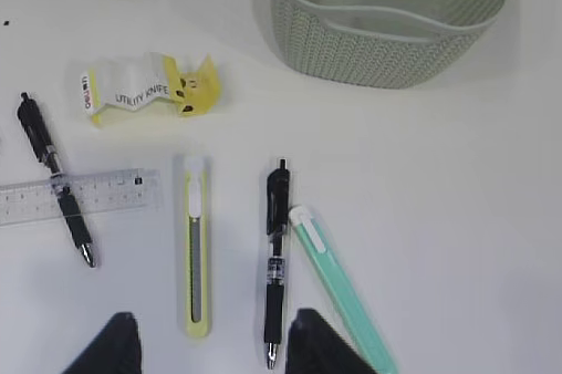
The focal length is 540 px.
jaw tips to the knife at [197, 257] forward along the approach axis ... 220 mm
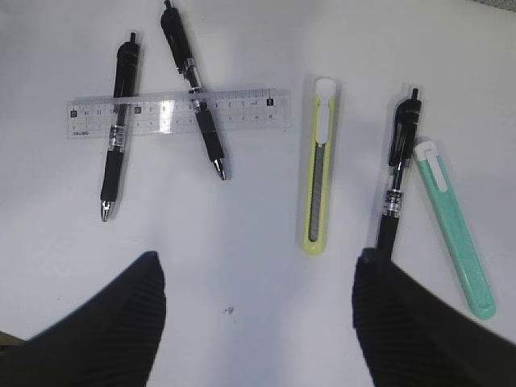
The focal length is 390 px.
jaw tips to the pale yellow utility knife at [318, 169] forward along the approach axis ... 162 mm
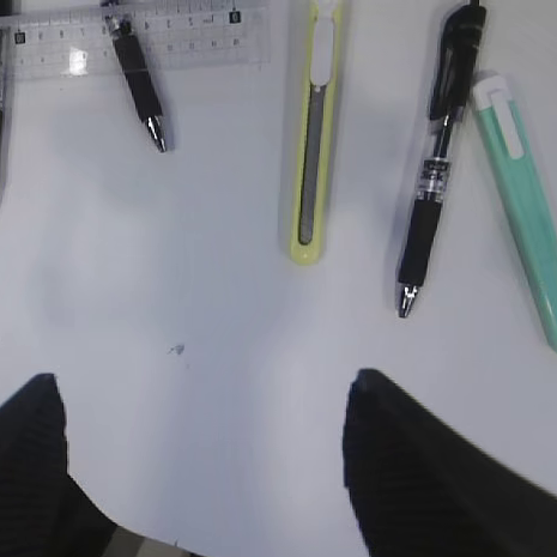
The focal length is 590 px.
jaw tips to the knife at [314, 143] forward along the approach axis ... 163 mm
